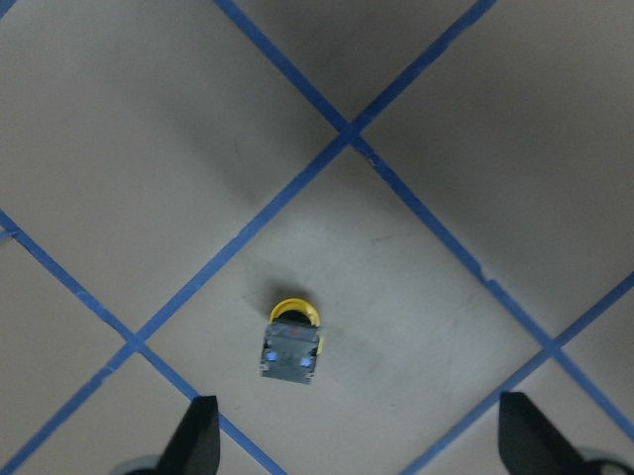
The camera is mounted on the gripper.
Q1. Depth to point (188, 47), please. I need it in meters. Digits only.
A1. 0.339

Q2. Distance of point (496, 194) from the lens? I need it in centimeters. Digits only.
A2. 35.9

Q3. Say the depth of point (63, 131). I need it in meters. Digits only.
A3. 0.348

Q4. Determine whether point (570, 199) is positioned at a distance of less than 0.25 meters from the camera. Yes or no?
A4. No.

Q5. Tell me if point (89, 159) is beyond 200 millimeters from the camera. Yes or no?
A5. Yes.

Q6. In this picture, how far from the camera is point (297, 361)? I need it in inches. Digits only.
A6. 11.8

